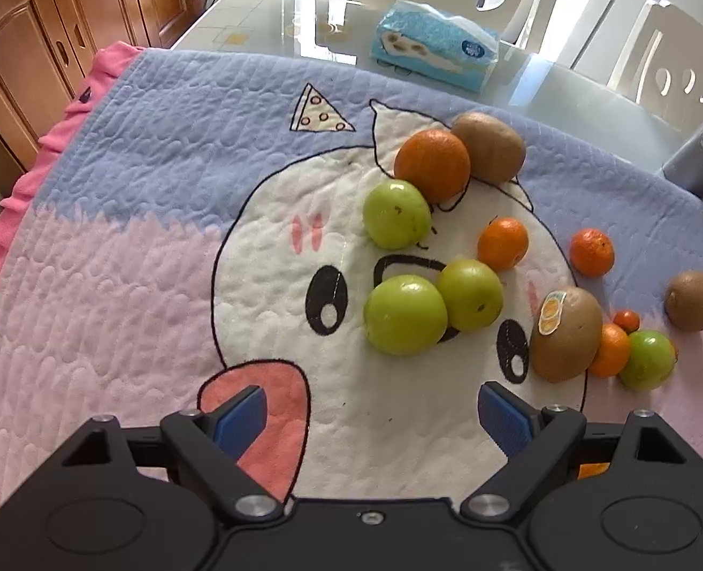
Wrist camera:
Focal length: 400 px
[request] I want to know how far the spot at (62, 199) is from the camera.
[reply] 26.4 centimeters or so.
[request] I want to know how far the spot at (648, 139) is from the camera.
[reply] 42.6 centimeters or so.
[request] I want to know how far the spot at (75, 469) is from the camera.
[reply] 6.1 centimeters or so.
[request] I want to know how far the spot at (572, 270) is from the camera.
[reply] 29.5 centimeters or so.
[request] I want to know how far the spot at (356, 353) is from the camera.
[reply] 25.1 centimeters or so.
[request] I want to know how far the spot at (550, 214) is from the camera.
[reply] 31.3 centimeters or so.
